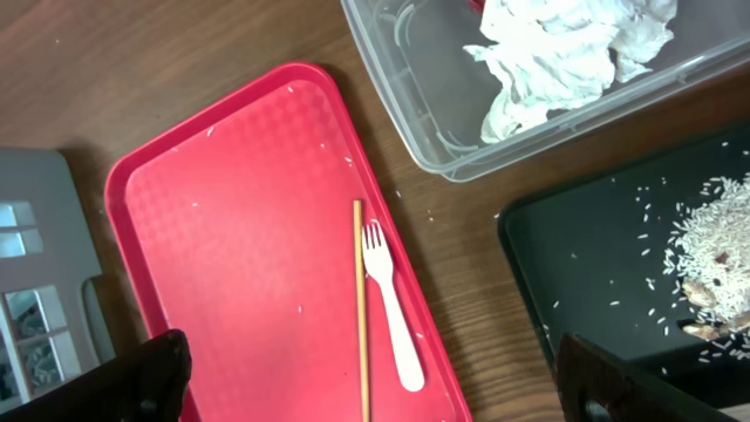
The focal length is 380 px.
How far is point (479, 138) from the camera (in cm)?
33.5
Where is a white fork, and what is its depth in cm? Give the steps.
Position in the image: (379, 263)
Edges: (367, 225), (414, 390)
Size in pixels = sqrt((414 - 367)^2 + (390 - 225)^2) = 172 px
Real size: about 15.8 cm
Depth = focal length * real size / size in pixels = 380 * 15.8 / 172 = 34.9 cm
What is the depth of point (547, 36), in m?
0.296
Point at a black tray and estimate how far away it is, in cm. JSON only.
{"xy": [571, 227], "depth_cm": 32.1}
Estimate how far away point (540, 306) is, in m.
0.328
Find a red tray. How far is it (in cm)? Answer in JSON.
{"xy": [232, 192], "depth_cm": 40.0}
